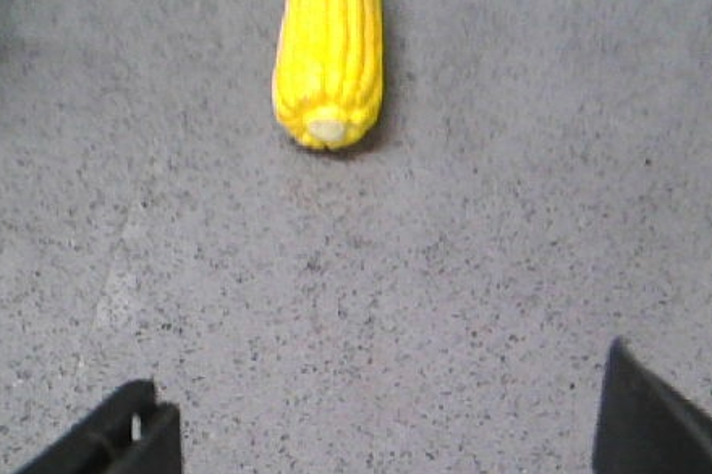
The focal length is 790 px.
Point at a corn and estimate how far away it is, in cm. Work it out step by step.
Position in the image: (329, 76)
Endpoints: (280, 29), (381, 29)
Apparent span = 381 − 280 = 101 px
True span ≈ 4.9 cm
Depth = focal length × true span ÷ apparent span = 790 × 4.9 ÷ 101 = 38.3 cm
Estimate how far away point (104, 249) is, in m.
0.340
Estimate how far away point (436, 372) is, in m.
0.306
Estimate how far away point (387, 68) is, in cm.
42.3
